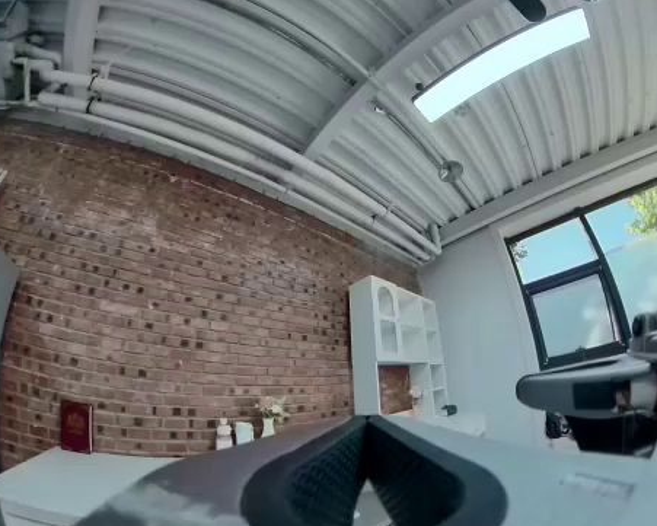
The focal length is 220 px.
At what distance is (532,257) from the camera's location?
1817 millimetres

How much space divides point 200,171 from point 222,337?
118.6cm

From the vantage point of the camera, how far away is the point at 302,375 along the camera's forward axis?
1.297 metres

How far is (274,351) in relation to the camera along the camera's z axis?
1.271 metres

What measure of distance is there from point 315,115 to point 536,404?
1.937 metres

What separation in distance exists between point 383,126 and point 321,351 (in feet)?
5.827

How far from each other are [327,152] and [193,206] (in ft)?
3.638

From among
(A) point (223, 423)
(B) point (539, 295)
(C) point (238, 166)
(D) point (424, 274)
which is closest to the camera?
(A) point (223, 423)

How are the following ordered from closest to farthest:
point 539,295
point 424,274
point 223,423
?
point 223,423, point 539,295, point 424,274

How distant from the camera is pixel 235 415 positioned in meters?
0.971

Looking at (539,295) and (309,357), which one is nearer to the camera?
(309,357)

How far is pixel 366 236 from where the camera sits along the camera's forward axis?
2.317 meters

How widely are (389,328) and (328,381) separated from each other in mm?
586

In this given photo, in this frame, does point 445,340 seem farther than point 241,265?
Yes

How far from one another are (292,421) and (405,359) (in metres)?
0.923

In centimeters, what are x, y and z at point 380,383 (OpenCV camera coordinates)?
(41.5, 98.4, 157.2)

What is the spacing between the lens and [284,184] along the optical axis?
1.701 metres

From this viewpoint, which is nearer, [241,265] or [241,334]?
[241,334]

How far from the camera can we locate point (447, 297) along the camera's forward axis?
219.9 centimetres

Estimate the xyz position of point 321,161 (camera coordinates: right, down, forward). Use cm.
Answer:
(-7.5, -88.2, 187.2)

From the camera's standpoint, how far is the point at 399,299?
176.9 centimetres

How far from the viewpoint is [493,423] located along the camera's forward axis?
50.58 inches

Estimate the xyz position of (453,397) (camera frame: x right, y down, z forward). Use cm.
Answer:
(122.3, 130.1, 167.5)
